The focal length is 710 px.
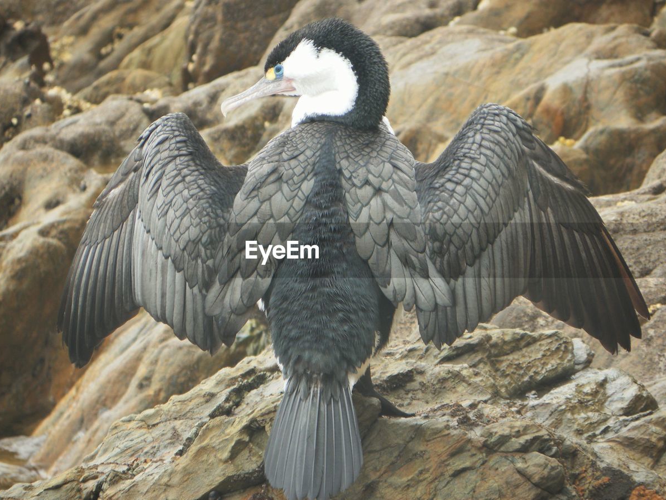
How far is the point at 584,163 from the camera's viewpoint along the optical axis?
8.31 metres

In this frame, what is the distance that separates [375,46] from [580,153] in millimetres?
4817

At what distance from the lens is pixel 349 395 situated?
324cm

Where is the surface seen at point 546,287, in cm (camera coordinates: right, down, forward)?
(118, 21, 394)

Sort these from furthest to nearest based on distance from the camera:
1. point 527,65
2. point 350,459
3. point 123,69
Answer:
point 123,69 > point 527,65 > point 350,459

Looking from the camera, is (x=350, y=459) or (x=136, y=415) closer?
(x=350, y=459)

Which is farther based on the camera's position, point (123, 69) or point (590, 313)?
point (123, 69)

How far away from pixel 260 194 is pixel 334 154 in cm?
45

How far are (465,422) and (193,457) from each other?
1.38 m

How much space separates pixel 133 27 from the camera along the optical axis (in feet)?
55.6

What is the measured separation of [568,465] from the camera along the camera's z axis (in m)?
3.45

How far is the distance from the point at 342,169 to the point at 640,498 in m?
2.11

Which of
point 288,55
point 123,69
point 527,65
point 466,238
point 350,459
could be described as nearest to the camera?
point 350,459

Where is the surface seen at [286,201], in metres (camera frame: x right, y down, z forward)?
(-0.24, -0.24, 3.60)

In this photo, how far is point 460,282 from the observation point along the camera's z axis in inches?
139

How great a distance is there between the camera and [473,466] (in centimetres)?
335

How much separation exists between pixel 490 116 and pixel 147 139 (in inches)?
78.8

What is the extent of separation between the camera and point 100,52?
54.4 ft

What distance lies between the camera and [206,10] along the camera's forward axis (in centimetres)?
1390

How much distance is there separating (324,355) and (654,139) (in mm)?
6771

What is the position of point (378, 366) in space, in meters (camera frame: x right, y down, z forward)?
(0.30, 0.75, 4.60)

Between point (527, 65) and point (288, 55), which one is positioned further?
point (527, 65)

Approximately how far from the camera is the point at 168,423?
4479 millimetres
